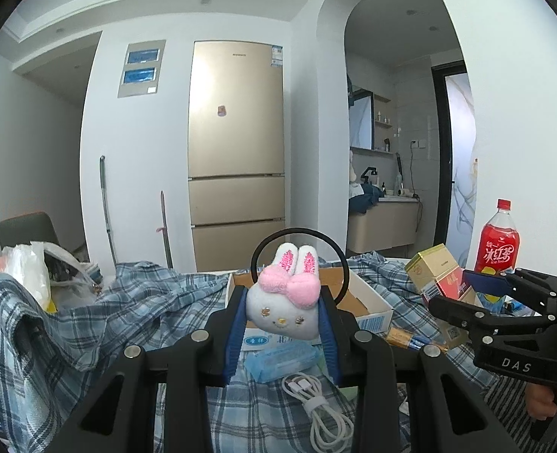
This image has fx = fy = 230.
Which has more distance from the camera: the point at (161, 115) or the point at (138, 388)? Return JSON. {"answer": "point at (161, 115)"}
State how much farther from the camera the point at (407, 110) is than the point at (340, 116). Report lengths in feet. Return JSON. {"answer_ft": 1.7}
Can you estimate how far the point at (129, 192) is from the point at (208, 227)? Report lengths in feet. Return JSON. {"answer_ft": 2.6}
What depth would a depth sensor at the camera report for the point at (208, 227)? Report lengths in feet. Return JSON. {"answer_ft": 3.9}
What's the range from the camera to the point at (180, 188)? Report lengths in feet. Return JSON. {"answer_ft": 5.1}
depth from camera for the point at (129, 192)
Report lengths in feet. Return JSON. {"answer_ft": 4.7}
